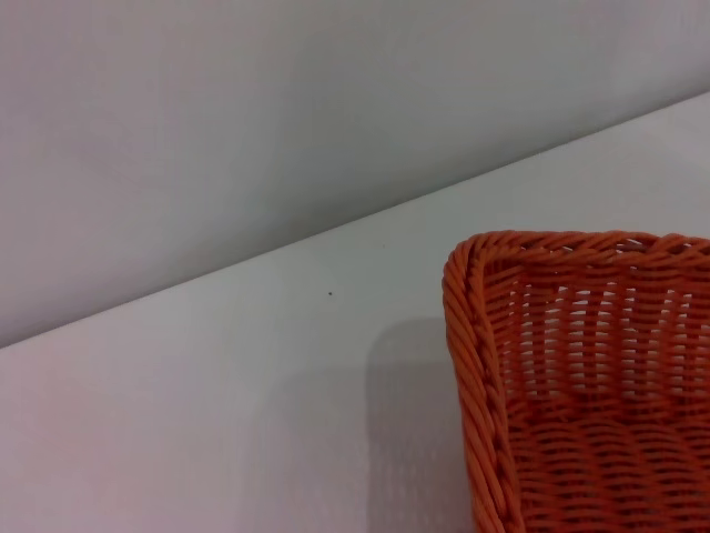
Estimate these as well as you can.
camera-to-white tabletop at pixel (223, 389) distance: 14.9 in.
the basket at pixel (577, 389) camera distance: 14.5 in.
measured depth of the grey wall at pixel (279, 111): 16.5 in.
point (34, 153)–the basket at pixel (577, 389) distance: 12.6 in.
